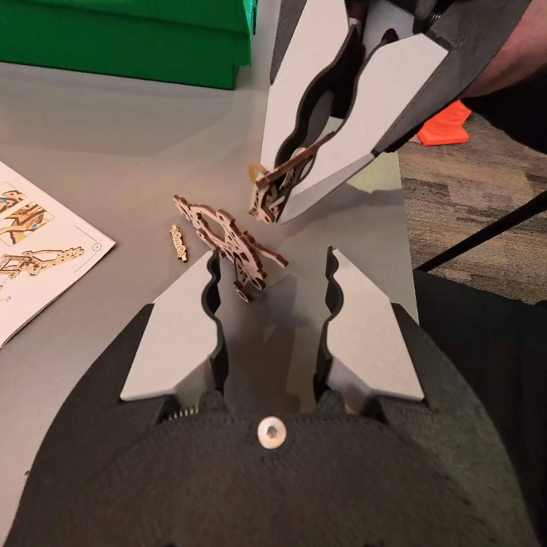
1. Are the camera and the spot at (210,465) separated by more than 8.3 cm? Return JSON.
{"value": false}
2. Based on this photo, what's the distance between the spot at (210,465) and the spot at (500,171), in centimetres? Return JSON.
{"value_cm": 189.8}
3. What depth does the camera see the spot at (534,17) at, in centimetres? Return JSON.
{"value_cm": 10.5}
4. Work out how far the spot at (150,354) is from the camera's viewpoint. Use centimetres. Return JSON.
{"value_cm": 7.0}
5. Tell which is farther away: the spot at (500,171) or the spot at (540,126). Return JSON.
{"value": "spot at (500,171)"}
